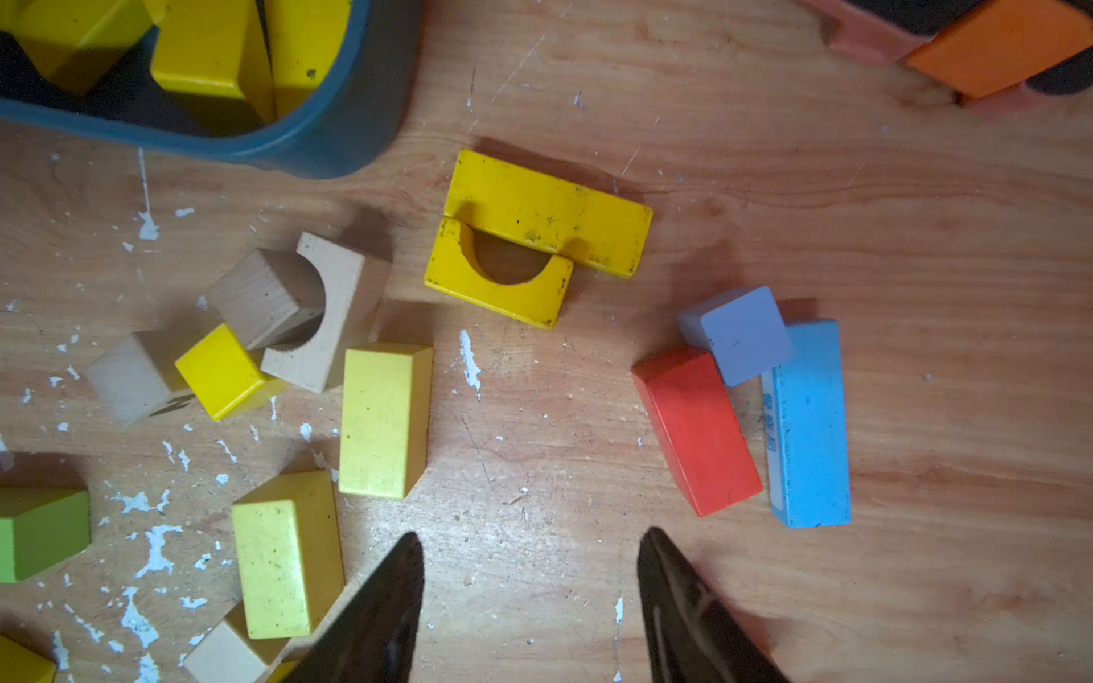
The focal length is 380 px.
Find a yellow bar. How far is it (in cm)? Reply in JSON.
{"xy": [541, 212], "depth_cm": 17.1}
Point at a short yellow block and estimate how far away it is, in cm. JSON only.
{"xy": [233, 387], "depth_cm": 16.5}
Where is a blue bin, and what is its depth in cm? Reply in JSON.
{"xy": [336, 134], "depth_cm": 13.9}
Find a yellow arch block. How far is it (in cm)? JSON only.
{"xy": [529, 302], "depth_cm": 15.9}
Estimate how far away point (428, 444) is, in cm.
19.4
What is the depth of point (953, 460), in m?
0.183
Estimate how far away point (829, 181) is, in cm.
17.8
